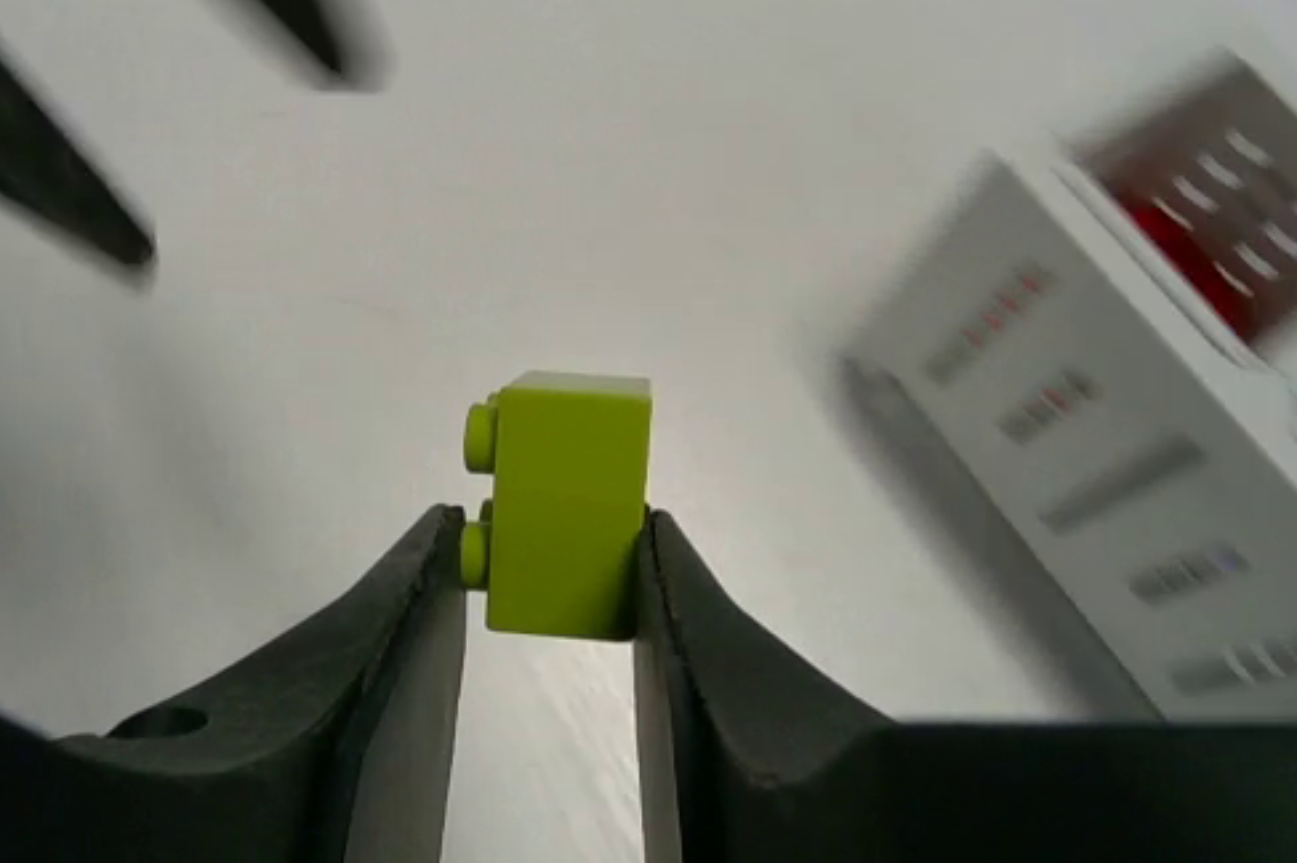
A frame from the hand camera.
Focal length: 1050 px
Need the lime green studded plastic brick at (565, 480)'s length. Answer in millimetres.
36
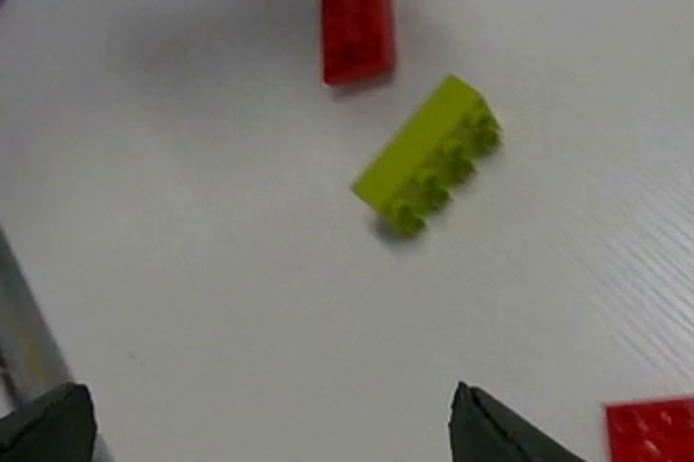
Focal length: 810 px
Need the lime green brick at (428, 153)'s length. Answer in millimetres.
65
